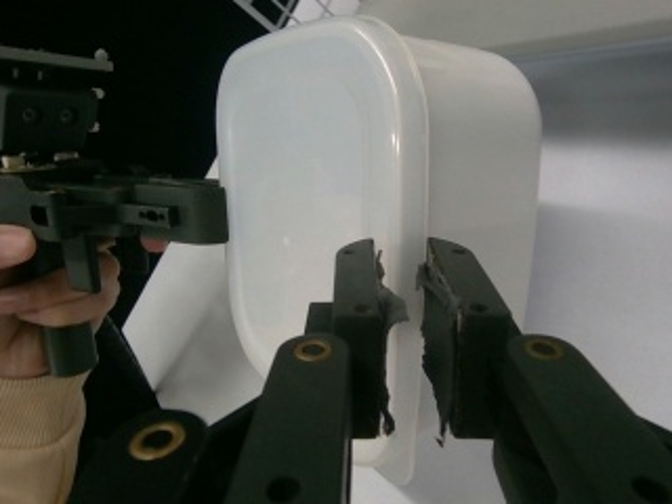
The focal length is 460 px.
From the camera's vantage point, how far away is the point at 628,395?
0.464 feet

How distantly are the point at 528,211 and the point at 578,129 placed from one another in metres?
0.07

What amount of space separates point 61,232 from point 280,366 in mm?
168

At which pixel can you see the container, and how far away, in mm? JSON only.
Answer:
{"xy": [339, 158], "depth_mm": 138}

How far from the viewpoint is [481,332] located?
2.88 inches

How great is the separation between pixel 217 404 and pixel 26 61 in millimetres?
223

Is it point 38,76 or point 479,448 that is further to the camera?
point 38,76

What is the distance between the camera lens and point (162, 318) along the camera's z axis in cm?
43.2

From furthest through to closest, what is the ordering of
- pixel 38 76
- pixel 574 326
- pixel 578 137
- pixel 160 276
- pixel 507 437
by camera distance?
pixel 160 276 > pixel 38 76 > pixel 578 137 > pixel 574 326 > pixel 507 437

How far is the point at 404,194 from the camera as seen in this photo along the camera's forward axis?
10.7cm

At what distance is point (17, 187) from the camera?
7.95 inches

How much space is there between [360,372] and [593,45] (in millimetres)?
196

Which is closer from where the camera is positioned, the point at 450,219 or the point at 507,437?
the point at 507,437

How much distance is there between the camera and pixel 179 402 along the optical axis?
34.9cm

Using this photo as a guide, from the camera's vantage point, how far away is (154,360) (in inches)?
16.09

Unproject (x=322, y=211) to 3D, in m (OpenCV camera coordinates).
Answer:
(-0.004, -0.014, 0.159)

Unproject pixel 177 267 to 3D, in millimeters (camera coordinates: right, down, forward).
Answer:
(-153, 15, 454)

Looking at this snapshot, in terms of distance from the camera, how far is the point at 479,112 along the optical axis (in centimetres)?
12.7
